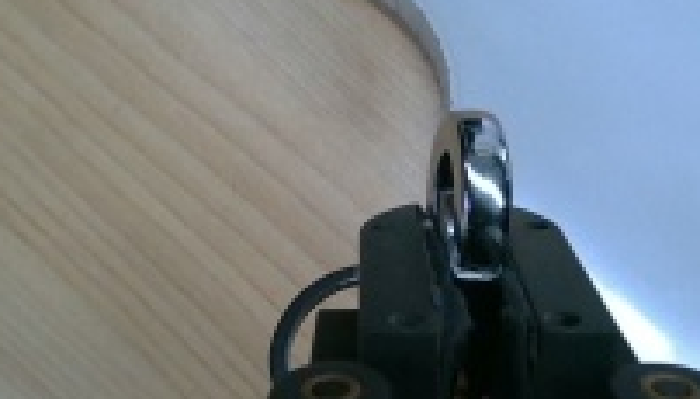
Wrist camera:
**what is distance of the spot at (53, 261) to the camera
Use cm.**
It's 23.2 centimeters away.

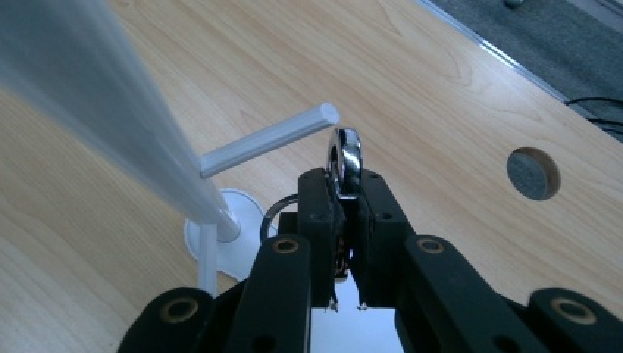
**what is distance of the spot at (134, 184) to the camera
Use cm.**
It's 24.5 centimeters away.

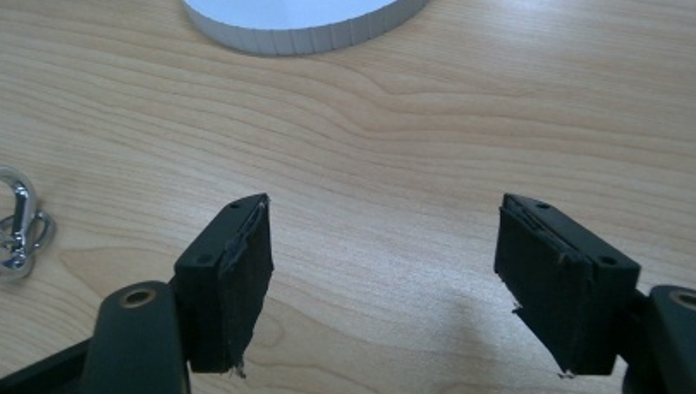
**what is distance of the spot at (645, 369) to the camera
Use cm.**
It's 6.1 centimeters away.

